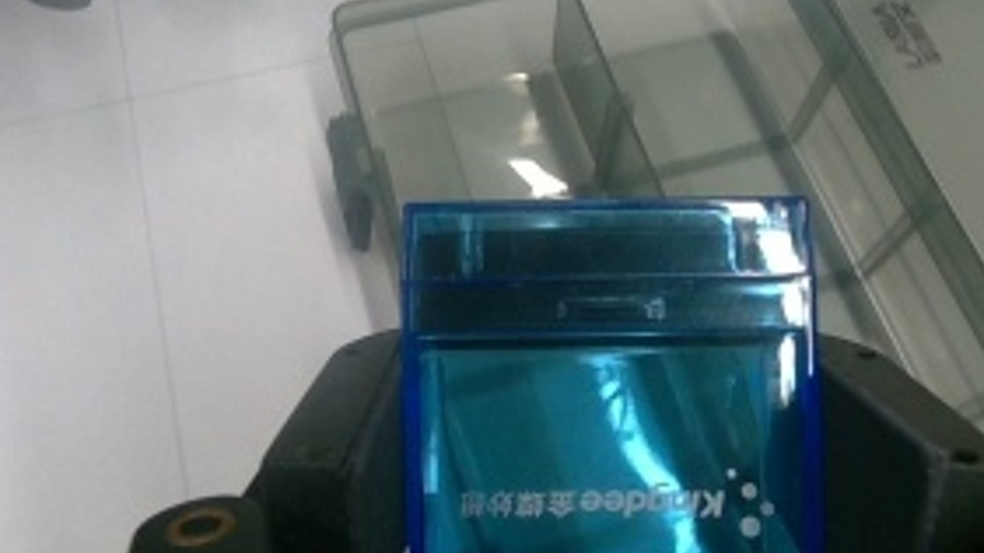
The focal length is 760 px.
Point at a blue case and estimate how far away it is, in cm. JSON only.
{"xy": [611, 407], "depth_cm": 8.4}
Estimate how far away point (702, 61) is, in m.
0.245
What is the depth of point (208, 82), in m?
0.236
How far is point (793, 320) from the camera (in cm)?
8.6
